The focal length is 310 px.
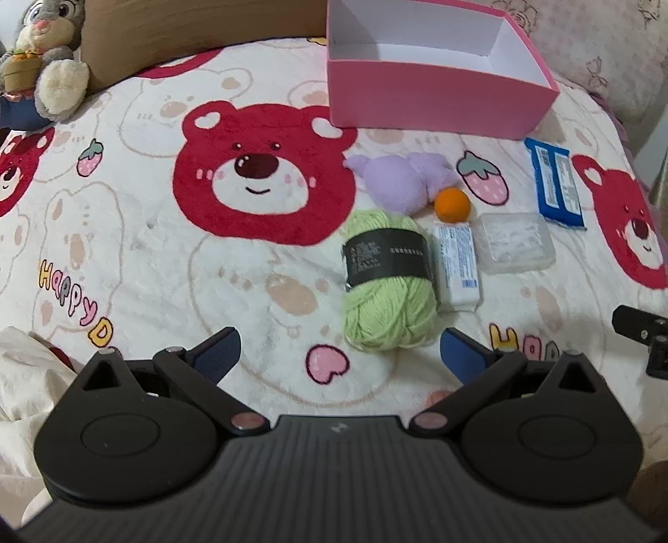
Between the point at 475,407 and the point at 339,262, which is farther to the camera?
the point at 339,262

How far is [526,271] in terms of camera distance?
306 millimetres

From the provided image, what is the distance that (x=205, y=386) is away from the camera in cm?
7.3

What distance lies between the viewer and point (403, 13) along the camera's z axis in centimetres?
37.1

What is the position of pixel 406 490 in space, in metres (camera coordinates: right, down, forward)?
(0.012, 0.040, 0.041)

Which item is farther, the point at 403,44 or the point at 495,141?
the point at 403,44

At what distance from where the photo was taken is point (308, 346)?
28.2 centimetres

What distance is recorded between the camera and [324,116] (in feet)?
1.265

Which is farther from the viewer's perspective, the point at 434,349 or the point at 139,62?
the point at 139,62

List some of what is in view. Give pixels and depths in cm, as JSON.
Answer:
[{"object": "green yarn", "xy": [388, 284], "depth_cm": 22.9}]

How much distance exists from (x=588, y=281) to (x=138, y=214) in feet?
1.883

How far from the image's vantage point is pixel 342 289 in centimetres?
29.9

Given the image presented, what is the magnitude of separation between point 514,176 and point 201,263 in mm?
396

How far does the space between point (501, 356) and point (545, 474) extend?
2.31 inches

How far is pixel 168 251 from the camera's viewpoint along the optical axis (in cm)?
31.3

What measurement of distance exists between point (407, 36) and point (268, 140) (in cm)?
30.4

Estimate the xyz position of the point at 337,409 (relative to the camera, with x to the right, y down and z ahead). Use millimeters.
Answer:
(0, 138, 258)

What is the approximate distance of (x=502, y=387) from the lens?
2.83 inches
